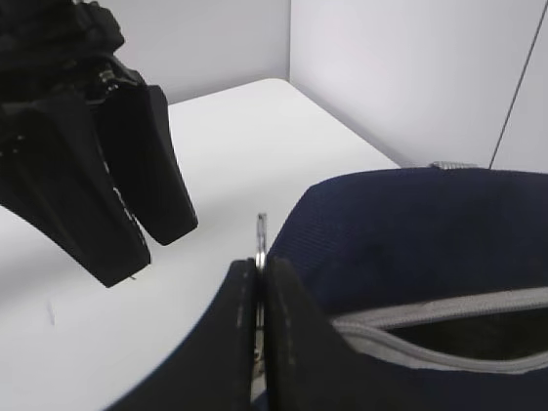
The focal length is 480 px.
[INFO] lens-to-pixel [30, 271] distance (cm): 49.9
[INFO] pixel [240, 88] camera range (cm): 81.9
[INFO] depth separation pixel [424, 407] to pixel [49, 227] (cm): 12.8
[INFO] depth of pixel [87, 392] (cm): 39.7
[INFO] measured depth of pixel [311, 59] (cm): 79.7
[INFO] camera range to pixel [456, 102] (cm): 56.2
